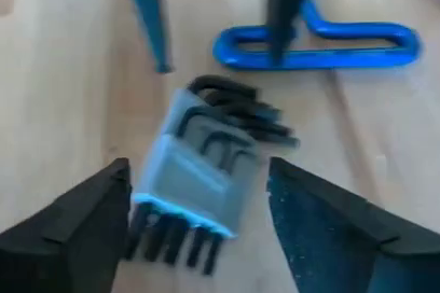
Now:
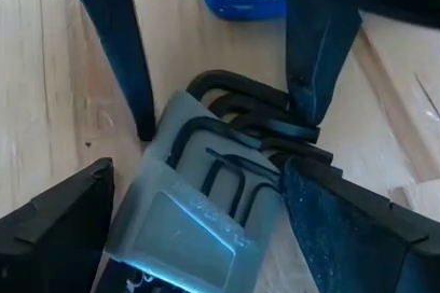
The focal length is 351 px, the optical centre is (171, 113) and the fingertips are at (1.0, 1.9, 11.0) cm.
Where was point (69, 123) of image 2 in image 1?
[101, 131]
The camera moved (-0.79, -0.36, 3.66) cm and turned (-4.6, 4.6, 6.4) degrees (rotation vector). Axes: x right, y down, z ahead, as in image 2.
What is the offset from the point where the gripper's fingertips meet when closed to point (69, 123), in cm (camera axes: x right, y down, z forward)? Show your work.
Same point in image 1: (101, 131)
Lens distortion: small
Without the rotation = (101, 131) rotated by (4.6, -4.6, -6.4) degrees = (72, 112)
Parallax in y = 112 - 123 = -11 px
Pixels from centre = 112 - 113 = -1 px
Depth = (focal length * move down - pixels from centre * move ahead) / parallax = (351 * (-0.36) - (-1) * 3.66) / (-11) = (-126.36 - (-3.66)) / (-11) = -122.7 / (-11) = 11.2 cm
Right of the camera = (x - centre x) * depth / focal length = (69 - 171) * 11.2 / 351 = -3.3 cm
Down from the camera = (y - centre y) * depth / focal length = (123 - 113) * 11.2 / 351 = 0.3 cm
Offset = (right, down, depth) - fingertips = (-3.3, 0.3, 11.2) - (1.0, 1.9, 11.0) = (-4.3, -1.6, 0.2) cm
Between the fingers? maybe
